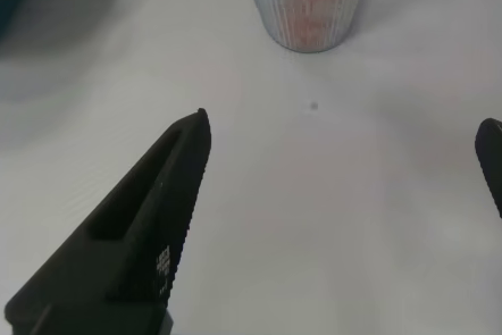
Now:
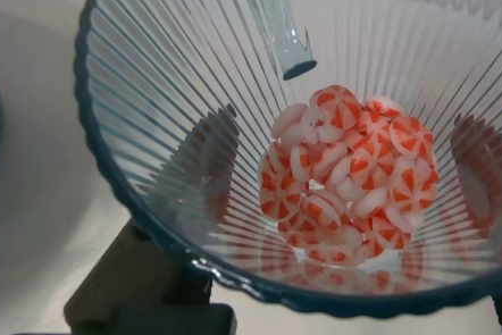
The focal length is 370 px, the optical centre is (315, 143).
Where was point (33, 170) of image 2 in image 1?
out of view
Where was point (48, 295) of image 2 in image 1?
[104, 36]
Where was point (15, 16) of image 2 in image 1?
out of view
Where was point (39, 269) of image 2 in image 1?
[95, 20]
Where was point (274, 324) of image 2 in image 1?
[267, 50]
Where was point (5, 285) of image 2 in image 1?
[74, 31]
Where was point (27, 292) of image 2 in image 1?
[90, 34]
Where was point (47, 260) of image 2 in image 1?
[100, 14]
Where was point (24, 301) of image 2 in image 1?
[89, 40]
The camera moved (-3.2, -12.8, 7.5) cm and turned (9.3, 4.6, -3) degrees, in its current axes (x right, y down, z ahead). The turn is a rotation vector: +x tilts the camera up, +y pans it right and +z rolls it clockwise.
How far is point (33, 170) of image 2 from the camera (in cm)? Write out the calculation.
In image 1: out of view, so can't triangulate
Estimated depth ~ 22.3 cm
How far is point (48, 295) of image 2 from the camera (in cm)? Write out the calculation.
In image 1: (104, 36)
Lens distortion: small
With the camera's turn undone = (104, 36) rotated by (-9.3, -4.6, 3) degrees = (76, 83)
Shift in y = 83 - 295 = -212 px
Pixels from centre = 83 - 143 = -60 px
Depth = (focal length * move down - pixels from centre * move ahead) / shift = (370 * (-12.8) - (-60) * 7.5) / (-212) = (-4736 - (-450)) / (-212) = -4286 / (-212) = 20.2 cm
